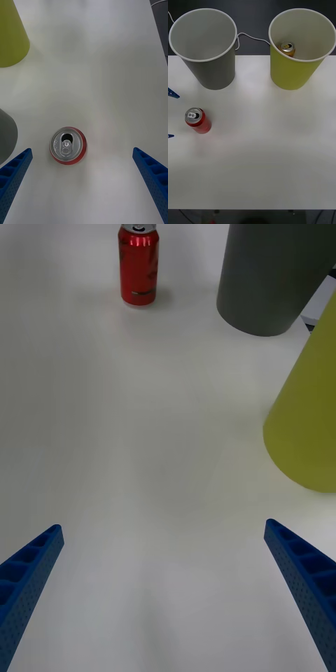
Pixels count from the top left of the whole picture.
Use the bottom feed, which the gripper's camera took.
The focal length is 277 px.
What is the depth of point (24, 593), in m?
0.10
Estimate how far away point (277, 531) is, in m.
0.15
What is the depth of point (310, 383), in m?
0.28
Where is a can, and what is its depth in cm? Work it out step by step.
Location: (139, 266)
Edges: (119, 265), (157, 265)
Span in pixels = 157 - 119 = 38 px
Real span ~ 6.3 cm
Distance from the camera = focal length * real span / span in pixels = 277 * 6.3 / 38 = 45.9 cm
